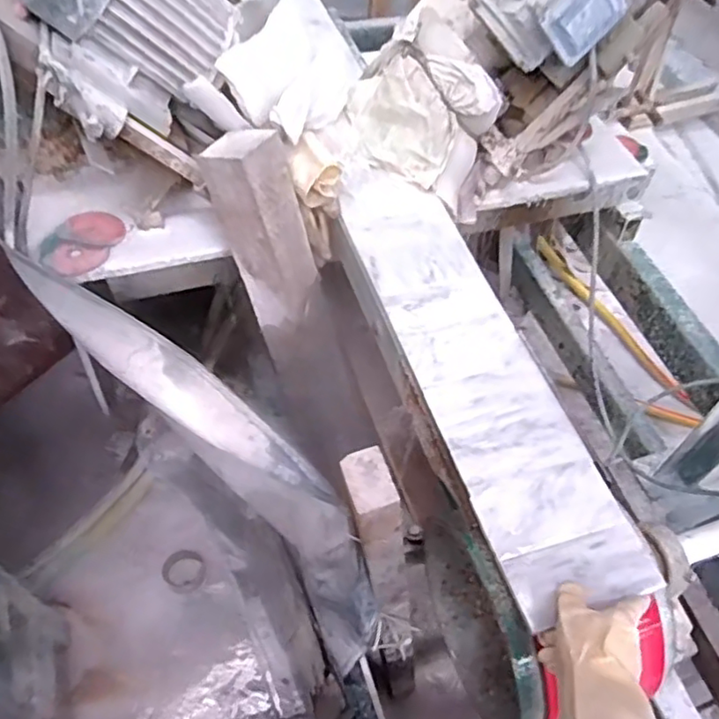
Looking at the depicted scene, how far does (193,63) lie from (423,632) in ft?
3.639

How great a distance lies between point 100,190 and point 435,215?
0.529 metres

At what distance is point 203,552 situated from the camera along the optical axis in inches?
52.63

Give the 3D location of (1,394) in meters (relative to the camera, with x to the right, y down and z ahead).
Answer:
(-0.854, 0.091, 1.544)

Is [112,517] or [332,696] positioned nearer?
[332,696]

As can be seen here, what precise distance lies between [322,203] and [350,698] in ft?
2.608

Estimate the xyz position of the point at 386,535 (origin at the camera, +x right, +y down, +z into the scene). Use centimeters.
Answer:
(3.1, 20.4, 70.7)

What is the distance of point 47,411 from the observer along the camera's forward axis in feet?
5.048

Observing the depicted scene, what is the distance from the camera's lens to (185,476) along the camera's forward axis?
1427 millimetres

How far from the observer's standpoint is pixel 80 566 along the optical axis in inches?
51.87

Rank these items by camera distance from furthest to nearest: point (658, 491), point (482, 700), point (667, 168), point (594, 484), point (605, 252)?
point (667, 168) > point (605, 252) > point (658, 491) > point (482, 700) > point (594, 484)

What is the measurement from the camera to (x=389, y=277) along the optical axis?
2.779 feet

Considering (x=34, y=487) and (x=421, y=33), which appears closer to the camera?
(x=421, y=33)

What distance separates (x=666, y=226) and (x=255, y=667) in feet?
6.213

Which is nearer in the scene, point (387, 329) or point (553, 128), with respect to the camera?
point (387, 329)

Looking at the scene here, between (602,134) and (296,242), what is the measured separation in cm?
65.3

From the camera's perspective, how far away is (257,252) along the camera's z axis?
879 mm

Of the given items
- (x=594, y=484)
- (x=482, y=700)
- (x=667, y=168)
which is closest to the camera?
(x=594, y=484)

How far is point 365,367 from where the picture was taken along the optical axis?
1.107 m

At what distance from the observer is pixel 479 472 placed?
2.190ft

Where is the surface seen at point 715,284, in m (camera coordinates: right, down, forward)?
(1.153, -0.236, 2.029)

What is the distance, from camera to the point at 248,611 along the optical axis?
52.09 inches

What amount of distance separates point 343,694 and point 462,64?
1.002 metres
